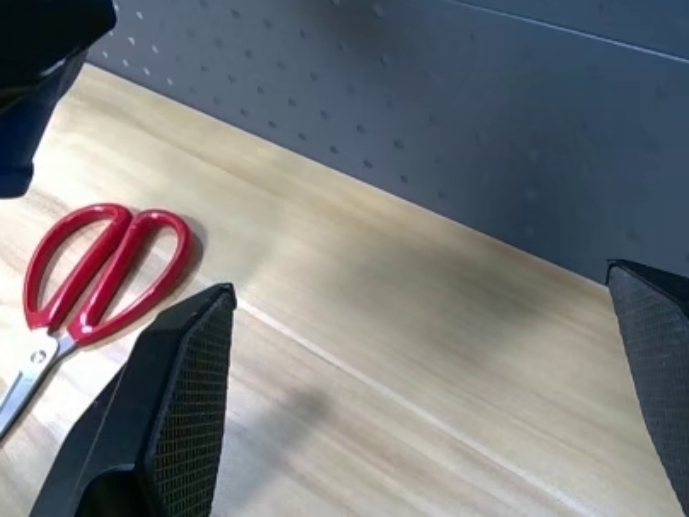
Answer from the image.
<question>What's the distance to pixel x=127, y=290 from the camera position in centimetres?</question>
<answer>36.0 cm</answer>
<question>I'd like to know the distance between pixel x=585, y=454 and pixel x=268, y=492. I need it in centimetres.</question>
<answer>12.9 cm</answer>
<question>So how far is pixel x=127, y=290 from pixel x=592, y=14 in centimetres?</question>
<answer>26.0 cm</answer>
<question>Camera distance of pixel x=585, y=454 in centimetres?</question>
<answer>26.3 cm</answer>
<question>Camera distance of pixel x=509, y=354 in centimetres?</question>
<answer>29.6 cm</answer>
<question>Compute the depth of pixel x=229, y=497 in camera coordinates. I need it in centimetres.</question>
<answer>27.9 cm</answer>
